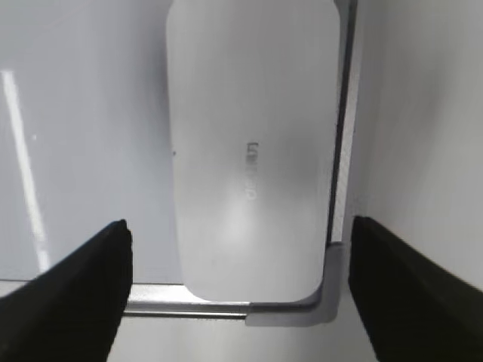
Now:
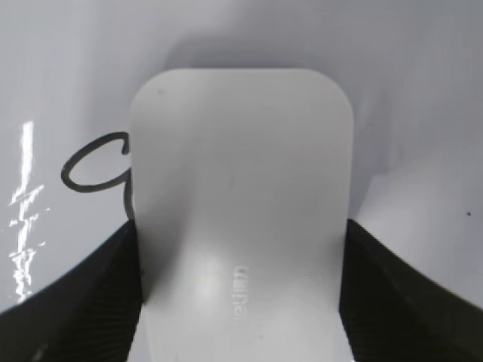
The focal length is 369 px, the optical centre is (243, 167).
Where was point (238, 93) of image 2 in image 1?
out of view
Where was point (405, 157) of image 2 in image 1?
out of view
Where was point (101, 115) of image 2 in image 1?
out of view
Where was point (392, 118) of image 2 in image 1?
out of view
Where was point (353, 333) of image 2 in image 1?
on the gripper
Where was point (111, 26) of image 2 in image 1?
out of view
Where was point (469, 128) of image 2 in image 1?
out of view
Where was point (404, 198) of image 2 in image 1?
out of view
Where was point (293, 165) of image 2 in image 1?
out of view
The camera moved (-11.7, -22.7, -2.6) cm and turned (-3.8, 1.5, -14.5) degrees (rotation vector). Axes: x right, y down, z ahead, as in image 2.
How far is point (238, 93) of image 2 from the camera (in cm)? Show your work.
Same point in image 1: out of view, so can't triangulate
Depth by eye ≈ 10.1 cm
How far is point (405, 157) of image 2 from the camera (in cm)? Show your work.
Same point in image 1: out of view, so can't triangulate
Depth by eye ≈ 13.4 cm
